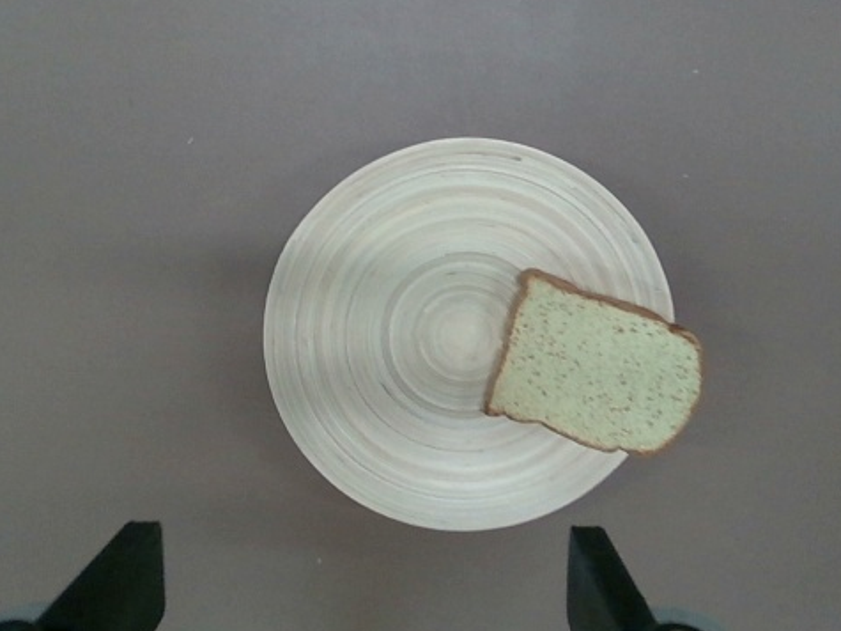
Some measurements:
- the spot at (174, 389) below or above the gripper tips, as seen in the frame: above
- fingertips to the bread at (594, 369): 0.361 m
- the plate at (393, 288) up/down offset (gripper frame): 0.024 m up
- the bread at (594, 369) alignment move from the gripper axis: 0.141 m right / 0.032 m down
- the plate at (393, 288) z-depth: 0.518 m
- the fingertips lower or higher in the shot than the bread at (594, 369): lower
